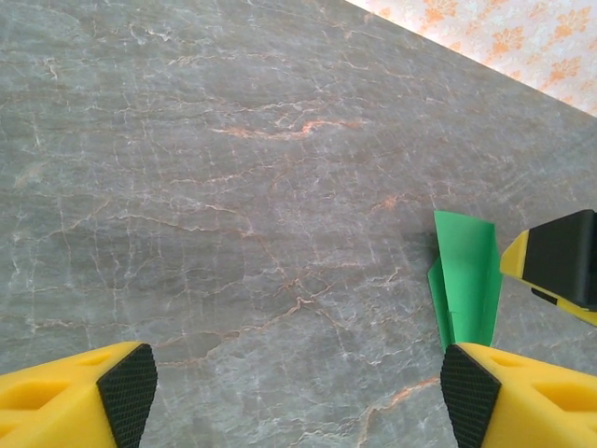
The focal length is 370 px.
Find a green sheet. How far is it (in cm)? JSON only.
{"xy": [465, 277], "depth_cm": 34.6}
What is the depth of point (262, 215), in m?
0.307
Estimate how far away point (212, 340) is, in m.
0.246
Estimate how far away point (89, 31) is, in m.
0.323
